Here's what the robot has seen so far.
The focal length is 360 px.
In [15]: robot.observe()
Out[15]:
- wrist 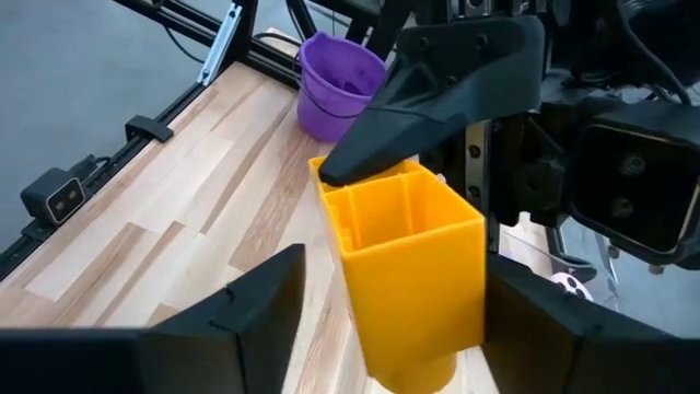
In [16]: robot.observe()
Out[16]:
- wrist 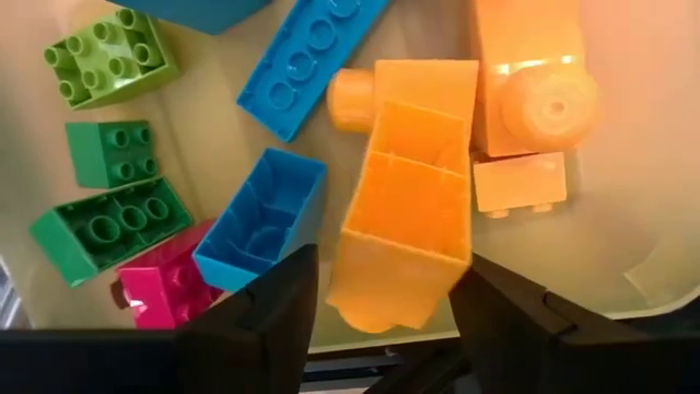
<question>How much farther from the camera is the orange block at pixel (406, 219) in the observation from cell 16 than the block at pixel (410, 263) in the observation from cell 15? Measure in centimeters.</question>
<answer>2.0 centimeters</answer>
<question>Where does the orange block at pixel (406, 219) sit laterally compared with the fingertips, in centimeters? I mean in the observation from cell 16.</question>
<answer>Right 0.5 centimeters</answer>
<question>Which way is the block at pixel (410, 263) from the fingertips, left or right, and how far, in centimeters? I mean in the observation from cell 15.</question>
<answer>Right 0.3 centimeters</answer>
